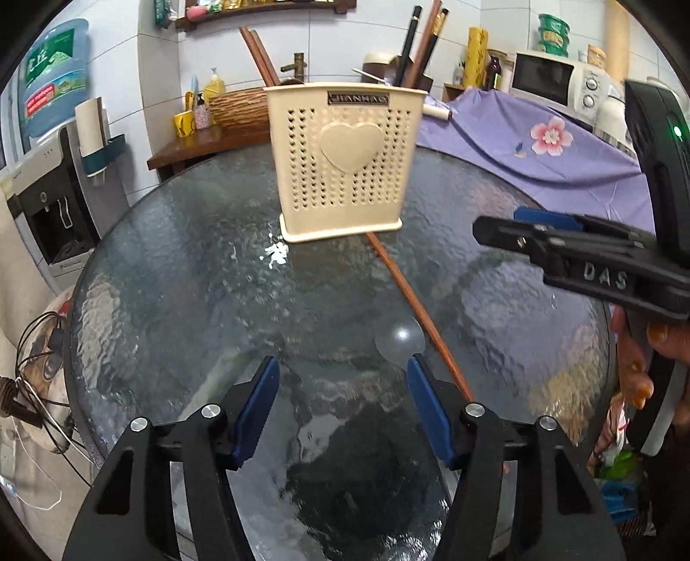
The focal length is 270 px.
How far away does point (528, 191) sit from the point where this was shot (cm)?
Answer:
60.6 centimetres
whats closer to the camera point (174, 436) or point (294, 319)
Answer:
Point (174, 436)
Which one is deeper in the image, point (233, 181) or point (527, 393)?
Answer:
Point (233, 181)
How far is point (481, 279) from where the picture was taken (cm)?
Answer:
23.8 centimetres
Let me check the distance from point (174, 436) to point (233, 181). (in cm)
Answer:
42.6 centimetres
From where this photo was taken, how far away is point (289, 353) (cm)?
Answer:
17.9 centimetres
